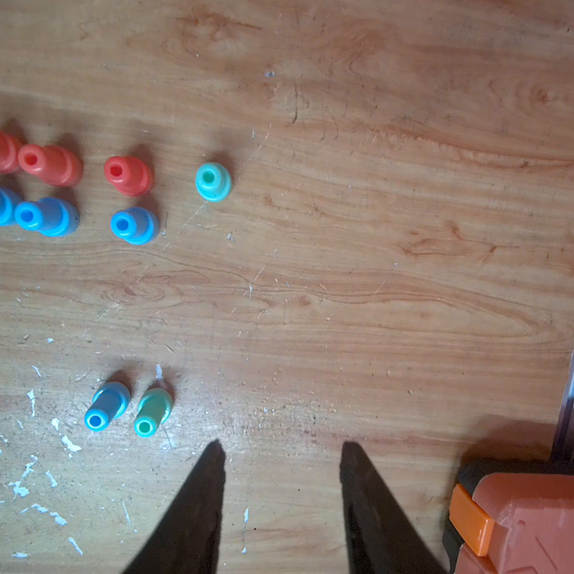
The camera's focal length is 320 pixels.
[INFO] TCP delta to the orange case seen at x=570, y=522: Right 9.0 inches, down 7.5 inches, forward 3.5 inches.
